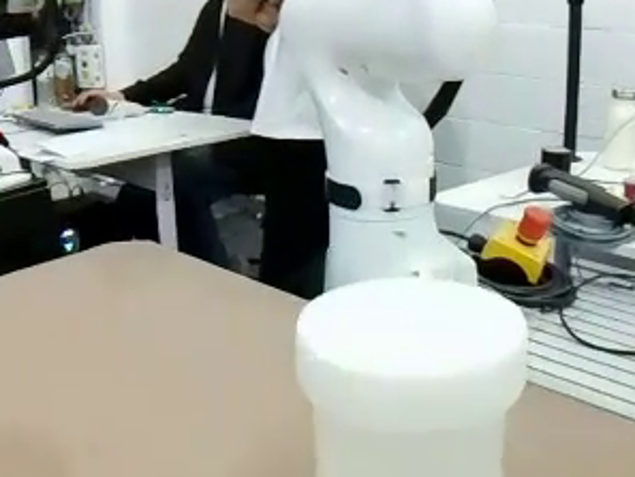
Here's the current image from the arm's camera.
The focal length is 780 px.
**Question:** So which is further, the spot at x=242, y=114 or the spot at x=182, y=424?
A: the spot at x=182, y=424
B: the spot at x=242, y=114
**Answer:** B

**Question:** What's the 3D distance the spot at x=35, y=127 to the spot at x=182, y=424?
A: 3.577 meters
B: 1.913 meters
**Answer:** B

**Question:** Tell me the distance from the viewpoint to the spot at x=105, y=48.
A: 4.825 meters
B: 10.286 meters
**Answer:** A

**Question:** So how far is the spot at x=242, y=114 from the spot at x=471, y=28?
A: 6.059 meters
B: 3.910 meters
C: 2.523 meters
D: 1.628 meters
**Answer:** D

